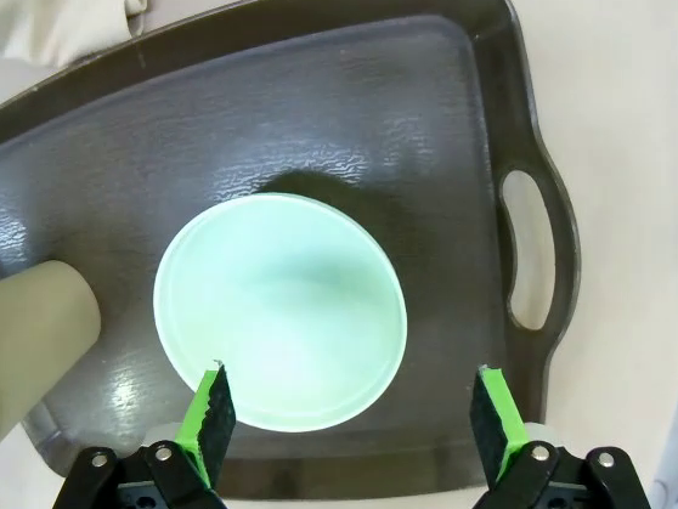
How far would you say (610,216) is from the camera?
21.5 cm

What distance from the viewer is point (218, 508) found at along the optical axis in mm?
82

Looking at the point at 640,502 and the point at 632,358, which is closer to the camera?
the point at 640,502

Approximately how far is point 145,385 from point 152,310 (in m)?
0.061

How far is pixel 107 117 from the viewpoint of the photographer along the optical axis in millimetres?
223

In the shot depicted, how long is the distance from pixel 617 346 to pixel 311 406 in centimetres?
19.4

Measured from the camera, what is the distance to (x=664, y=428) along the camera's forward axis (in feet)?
0.829

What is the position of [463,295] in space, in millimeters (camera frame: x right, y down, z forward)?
(68, 23, 235)

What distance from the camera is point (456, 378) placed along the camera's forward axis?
25.1 cm

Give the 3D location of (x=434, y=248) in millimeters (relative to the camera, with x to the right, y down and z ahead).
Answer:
(50, -3, 228)

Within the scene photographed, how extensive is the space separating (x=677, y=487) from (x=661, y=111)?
215.1cm

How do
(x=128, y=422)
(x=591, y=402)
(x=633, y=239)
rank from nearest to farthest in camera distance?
(x=633, y=239) → (x=591, y=402) → (x=128, y=422)

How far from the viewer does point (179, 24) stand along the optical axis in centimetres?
18.3

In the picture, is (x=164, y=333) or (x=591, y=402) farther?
(x=591, y=402)

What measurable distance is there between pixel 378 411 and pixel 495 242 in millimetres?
125

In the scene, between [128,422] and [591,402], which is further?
[128,422]

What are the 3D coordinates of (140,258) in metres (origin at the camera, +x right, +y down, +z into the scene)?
(-0.119, 0.002, 0.246)

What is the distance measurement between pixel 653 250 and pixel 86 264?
35.2 centimetres

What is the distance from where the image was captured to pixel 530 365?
22.7 cm

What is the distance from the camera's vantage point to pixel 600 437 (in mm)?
259

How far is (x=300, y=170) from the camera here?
22.1 centimetres

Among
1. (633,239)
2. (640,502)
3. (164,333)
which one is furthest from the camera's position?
(633,239)

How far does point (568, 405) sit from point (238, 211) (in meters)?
0.237
